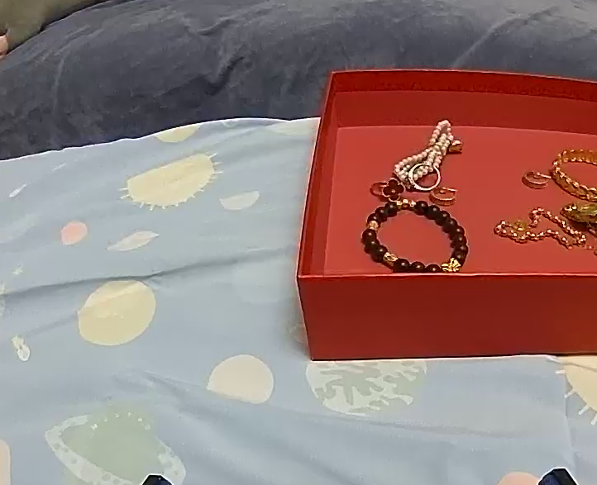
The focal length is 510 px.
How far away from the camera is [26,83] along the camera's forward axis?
87.9 cm

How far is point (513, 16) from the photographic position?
73.6 centimetres

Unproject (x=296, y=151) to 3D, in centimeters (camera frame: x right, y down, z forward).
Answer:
(-0.2, -6.8, 37.9)

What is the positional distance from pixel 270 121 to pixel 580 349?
30.7cm

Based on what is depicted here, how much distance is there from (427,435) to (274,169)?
0.23 metres

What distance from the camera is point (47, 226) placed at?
1.117 feet

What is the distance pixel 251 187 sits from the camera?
345 millimetres

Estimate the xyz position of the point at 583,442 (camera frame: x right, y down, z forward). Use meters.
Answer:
(0.115, 0.077, 0.172)

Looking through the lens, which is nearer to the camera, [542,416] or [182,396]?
[542,416]

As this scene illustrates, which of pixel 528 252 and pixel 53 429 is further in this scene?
pixel 528 252

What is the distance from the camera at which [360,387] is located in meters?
0.21

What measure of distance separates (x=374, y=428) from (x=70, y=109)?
89.8cm

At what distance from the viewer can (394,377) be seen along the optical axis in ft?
0.69

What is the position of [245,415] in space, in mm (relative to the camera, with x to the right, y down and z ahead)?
(-23, 71, 204)

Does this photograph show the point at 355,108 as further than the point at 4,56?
No

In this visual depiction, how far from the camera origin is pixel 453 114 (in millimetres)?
387

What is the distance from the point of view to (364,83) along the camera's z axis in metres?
0.38

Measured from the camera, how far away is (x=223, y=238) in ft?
0.99

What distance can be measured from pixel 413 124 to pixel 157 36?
2.037ft

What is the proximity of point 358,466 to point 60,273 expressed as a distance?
0.22 meters

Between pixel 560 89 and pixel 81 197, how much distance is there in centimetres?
37.7

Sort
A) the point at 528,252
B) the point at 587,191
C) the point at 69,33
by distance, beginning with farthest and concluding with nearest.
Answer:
the point at 69,33, the point at 587,191, the point at 528,252

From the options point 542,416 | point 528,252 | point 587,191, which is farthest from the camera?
point 587,191
